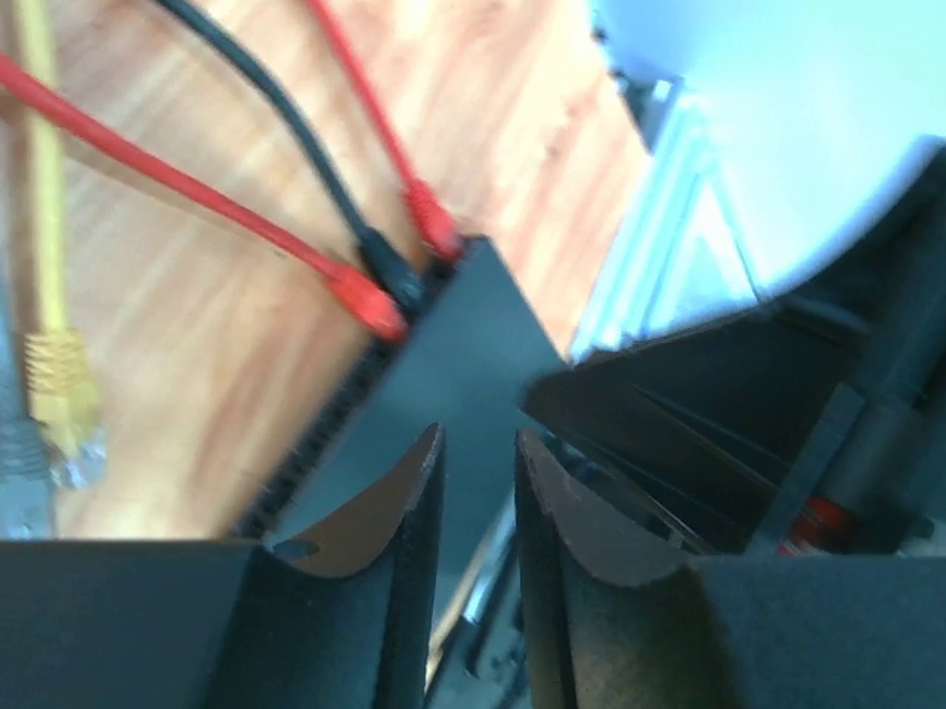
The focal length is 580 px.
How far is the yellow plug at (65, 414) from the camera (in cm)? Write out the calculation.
Real size ~ 4.2 cm
Edges: (55, 331), (75, 487)
Size in pixels = sqrt((75 - 55)**2 + (487 - 331)**2) = 157 px
Distance from the camera = focal length * real size / size in pixels = 580 * 4.2 / 157 = 15.5 cm
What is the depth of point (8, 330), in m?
0.144
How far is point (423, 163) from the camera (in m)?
0.243
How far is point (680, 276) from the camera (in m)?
0.433
